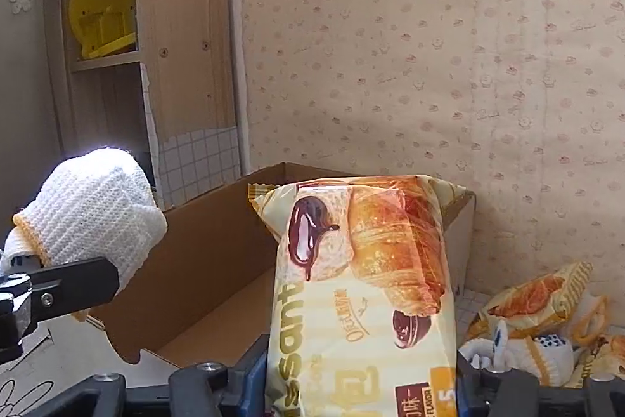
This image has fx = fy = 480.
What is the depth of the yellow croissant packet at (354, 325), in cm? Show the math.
Actual span ≈ 4.5 cm
Opposite edges: (270, 328), (454, 323)
Span in pixels = √((454 - 270)² + (328 - 323)²) = 184 px
Distance from the camera = focal length × actual span / span in pixels = 480 × 4.5 / 184 = 11.7 cm
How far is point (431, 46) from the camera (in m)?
0.418
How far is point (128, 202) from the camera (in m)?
0.195
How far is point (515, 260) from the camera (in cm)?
46.2
